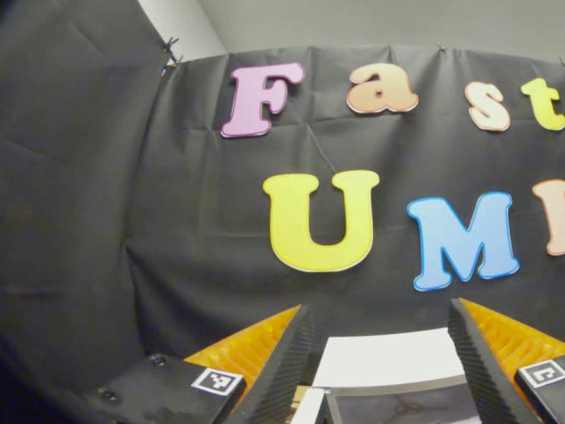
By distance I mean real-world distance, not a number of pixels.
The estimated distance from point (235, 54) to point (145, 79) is 16.1 inches.
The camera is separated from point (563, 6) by 29.1 inches.
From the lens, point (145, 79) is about 37.1 inches away.
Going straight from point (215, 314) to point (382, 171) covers 28.3 inches.
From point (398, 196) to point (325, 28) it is 79.2 inches.
